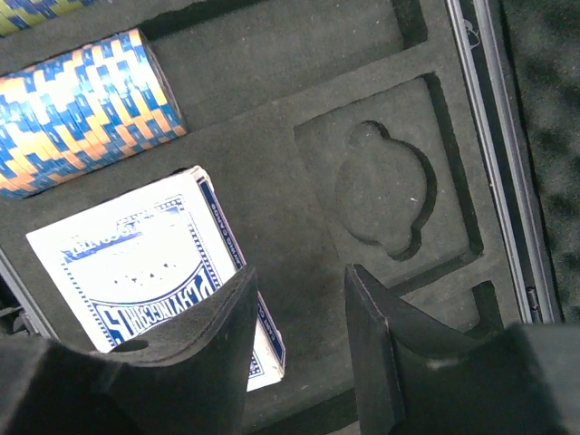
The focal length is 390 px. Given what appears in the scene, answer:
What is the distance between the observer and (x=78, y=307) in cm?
15.3

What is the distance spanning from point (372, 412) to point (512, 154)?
140 mm

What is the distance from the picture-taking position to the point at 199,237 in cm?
14.9

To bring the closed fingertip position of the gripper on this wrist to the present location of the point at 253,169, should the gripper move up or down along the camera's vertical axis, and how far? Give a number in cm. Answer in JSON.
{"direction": "up", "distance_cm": 4.0}

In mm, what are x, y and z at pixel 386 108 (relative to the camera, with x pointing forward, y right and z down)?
(174, 43, -49)

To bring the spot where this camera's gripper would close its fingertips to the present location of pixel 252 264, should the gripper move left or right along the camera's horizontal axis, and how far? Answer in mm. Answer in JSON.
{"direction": "left", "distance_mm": 20}

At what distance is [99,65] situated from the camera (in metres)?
0.13

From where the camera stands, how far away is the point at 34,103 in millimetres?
128

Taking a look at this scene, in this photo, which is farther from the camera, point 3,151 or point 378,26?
point 378,26

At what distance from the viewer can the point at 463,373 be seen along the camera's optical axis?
0.04 metres

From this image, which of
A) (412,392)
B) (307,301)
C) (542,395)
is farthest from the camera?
(307,301)

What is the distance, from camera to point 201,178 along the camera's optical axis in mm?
149

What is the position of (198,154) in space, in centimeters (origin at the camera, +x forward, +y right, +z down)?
(15.4, -3.5, -2.4)

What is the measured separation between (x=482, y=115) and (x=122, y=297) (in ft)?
0.55

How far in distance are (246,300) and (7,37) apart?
121mm

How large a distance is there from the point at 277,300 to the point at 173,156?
0.243ft

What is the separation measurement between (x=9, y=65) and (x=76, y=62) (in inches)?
1.10

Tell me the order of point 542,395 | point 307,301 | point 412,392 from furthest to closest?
point 307,301
point 412,392
point 542,395

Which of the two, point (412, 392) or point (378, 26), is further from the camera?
point (378, 26)

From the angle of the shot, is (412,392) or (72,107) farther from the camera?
(72,107)

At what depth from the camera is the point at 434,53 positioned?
160 mm

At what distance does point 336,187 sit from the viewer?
0.18 m

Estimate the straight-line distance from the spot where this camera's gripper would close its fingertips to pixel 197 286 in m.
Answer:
0.04

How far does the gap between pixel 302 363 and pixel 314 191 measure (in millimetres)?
81

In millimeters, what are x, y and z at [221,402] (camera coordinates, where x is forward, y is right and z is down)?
(83, -14, 39)

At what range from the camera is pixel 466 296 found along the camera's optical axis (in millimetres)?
208

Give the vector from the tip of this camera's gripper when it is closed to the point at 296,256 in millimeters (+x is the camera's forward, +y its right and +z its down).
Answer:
(20, -1, -4)
